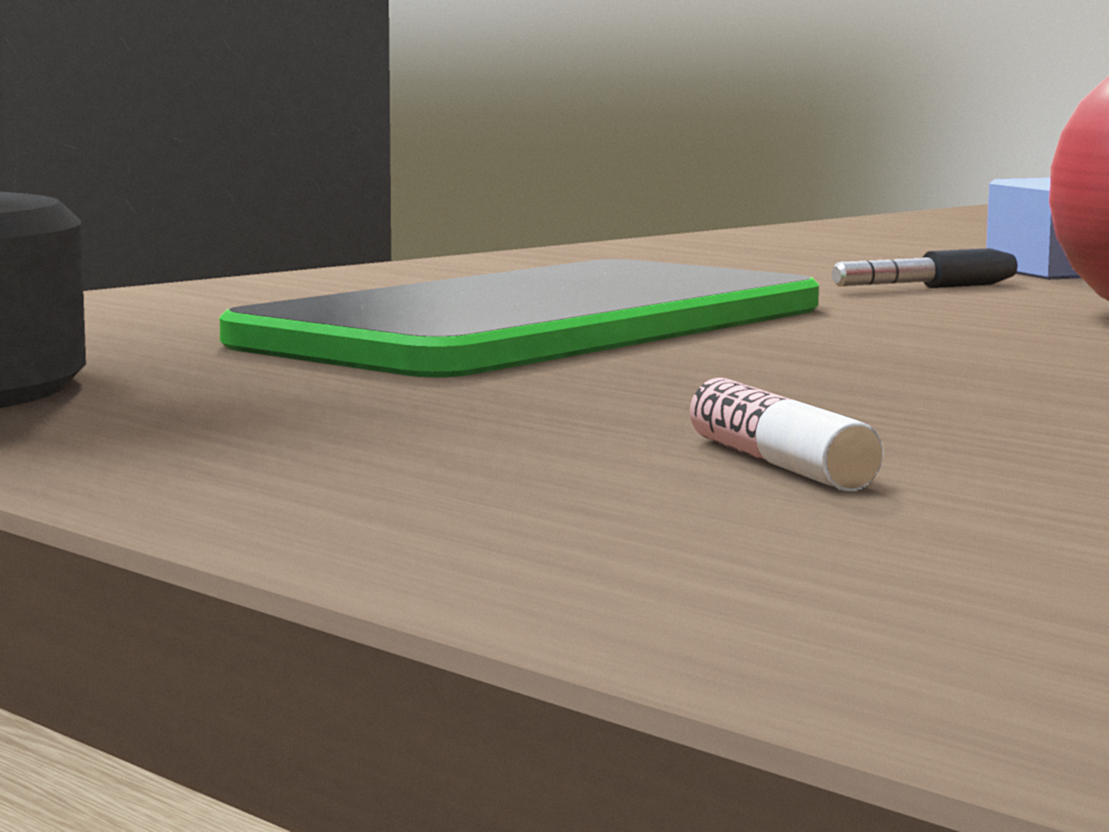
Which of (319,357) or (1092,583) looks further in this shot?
(319,357)

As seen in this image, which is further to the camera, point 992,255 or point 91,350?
point 992,255

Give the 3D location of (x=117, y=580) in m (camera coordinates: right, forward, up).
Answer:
(-0.057, 0.278, -0.022)

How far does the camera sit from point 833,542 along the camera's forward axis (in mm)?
284

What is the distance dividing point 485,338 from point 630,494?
114mm

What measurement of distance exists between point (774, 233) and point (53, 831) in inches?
50.36

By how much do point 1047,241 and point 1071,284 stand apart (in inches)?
0.58

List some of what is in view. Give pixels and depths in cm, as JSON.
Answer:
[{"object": "phone", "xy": [514, 316], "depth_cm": 44.4}, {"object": "battery", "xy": [787, 434], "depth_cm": 32.2}]

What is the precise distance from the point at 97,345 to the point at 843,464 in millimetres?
202

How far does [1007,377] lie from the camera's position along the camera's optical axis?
1.379 feet

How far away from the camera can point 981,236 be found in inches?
27.97

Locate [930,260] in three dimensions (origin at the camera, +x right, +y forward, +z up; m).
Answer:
(0.100, 0.561, 0.041)

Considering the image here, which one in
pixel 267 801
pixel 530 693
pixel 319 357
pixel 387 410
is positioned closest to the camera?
pixel 530 693

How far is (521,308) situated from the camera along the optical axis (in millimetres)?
457

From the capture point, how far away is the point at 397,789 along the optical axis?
9.53 inches

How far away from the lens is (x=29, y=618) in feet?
0.968

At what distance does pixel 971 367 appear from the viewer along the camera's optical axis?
1.420 feet

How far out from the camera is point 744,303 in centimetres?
49.0
